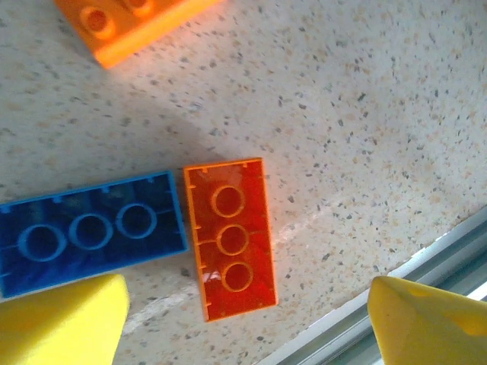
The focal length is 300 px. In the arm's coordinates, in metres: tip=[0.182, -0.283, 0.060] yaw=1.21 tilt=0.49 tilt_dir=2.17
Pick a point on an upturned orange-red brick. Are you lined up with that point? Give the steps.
Upturned orange-red brick: at (232, 239)
Where the gripper would land: (227, 260)
Offset right in the picture ≈ 0.003 m
Offset up in the picture ≈ 0.007 m
Picture right, in the arm's axes = (cos(yaw), sin(yaw)) = (cos(1.21), sin(1.21)) = (0.353, 0.936)
Picture up, in the arm's axes = (-sin(yaw), cos(yaw)) = (-0.936, 0.353)
Move = offset right · picture right + offset up · picture up = 0.003 · (0.353, 0.936) + 0.007 · (-0.936, 0.353) = (-0.005, 0.005) m
Goal = tip + move = (0.182, -0.283) + (-0.005, 0.005) = (0.177, -0.278) m
Length of the move = √((-0.005)² + 0.005²) = 0.007 m
Lined up (within 0.02 m)? 0.007 < 0.02, so yes
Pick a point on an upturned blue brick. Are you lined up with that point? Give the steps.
Upturned blue brick: at (87, 232)
Where the gripper would land: (227, 260)
Offset right in the picture ≈ -0.053 m
Offset up in the picture ≈ 0.013 m
Picture right, in the arm's axes = (cos(yaw), sin(yaw)) = (cos(1.21), sin(1.21)) = (0.353, 0.936)
Picture up, in the arm's axes = (-sin(yaw), cos(yaw)) = (-0.936, 0.353)
Move = offset right · picture right + offset up · picture up = -0.053 · (0.353, 0.936) + 0.013 · (-0.936, 0.353) = (-0.031, -0.045) m
Goal = tip + move = (0.182, -0.283) + (-0.031, -0.045) = (0.151, -0.328) m
Length of the move = √((-0.031)² + (-0.045)²) = 0.055 m
Lined up (within 0.02 m)? 0.055 ≥ 0.02, so no
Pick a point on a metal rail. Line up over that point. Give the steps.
Metal rail: at (426, 259)
Where the gripper would land: (227, 260)
Offset right in the picture ≈ 0.125 m
Offset up in the picture ≈ -0.018 m
Picture right, in the arm's axes = (cos(yaw), sin(yaw)) = (cos(1.21), sin(1.21)) = (0.353, 0.936)
Picture up, in the arm's axes = (-sin(yaw), cos(yaw)) = (-0.936, 0.353)
Move = offset right · picture right + offset up · picture up = 0.125 · (0.353, 0.936) + (-0.018) · (-0.936, 0.353) = (0.061, 0.111) m
Goal = tip + move = (0.182, -0.283) + (0.061, 0.111) = (0.243, -0.172) m
Length of the move = √(0.061² + 0.111²) = 0.127 m
Lined up already (within 0.02 m)? 0.127 ≥ 0.02, so no
